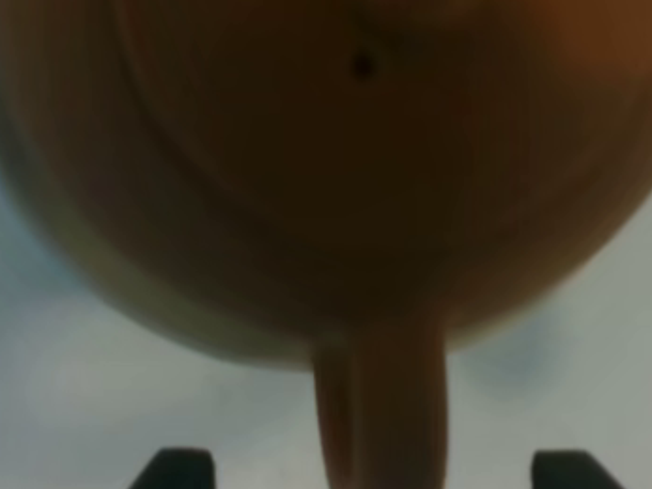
**Question:** Estimate the distance from the camera to the handle located at [382, 441]. Tell me briefly.
**Answer:** Estimated at 13 cm.

**Question:** the depth at the teapot located at [344, 36]? Tell me briefly.
**Answer:** That's 11 cm.

**Question:** Distance, the handle located at [382, 441] to the teapot located at [344, 36]? Tell me briefly.
**Answer:** That's roughly 5 cm.

**Question:** Is the point at [130, 350] in front of the point at [299, 55], as seen from the camera? Answer yes or no.
**Answer:** No

**Question:** Okay, how far behind the point at [162, 136] does the point at [282, 367] sit? Tell me briefly.
**Answer:** It's 6 cm farther away.

